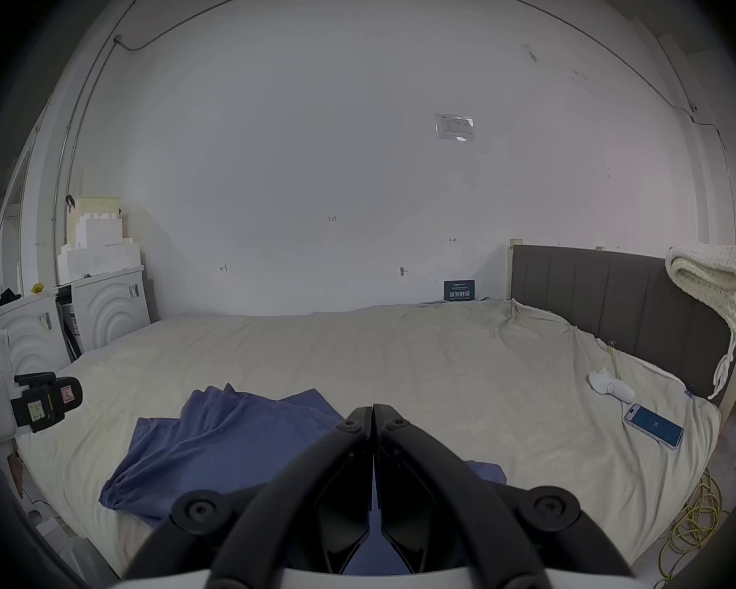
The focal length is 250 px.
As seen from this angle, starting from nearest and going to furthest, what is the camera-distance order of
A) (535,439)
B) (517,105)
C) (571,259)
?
(535,439), (571,259), (517,105)

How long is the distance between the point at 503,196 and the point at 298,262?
1.157m

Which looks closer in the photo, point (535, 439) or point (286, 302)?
point (535, 439)

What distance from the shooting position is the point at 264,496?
0.045 meters

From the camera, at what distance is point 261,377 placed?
57.4 centimetres

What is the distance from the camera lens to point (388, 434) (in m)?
0.077

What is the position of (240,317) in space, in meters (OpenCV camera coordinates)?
(-0.661, 0.117, 1.161)

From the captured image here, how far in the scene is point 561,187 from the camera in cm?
112.0

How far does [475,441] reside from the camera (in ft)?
1.103

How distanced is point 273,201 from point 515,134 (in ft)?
4.653

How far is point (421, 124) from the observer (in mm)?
1080

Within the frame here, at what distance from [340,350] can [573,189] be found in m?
1.678

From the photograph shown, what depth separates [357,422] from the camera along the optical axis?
0.087 metres

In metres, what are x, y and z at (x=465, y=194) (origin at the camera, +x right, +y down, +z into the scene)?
(0.508, -0.529, 1.155)

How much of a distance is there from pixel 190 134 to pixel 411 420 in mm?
1814

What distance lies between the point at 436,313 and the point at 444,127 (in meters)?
0.986

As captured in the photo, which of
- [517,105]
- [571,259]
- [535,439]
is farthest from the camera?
[517,105]

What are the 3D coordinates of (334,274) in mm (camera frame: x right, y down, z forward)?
(-168, -103, 1236)

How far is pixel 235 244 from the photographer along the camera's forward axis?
120.3 cm

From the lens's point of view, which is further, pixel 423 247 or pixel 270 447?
pixel 423 247

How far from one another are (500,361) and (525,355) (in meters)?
0.086

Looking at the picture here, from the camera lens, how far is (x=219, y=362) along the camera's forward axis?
64.4 cm

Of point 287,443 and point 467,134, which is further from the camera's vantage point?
point 467,134
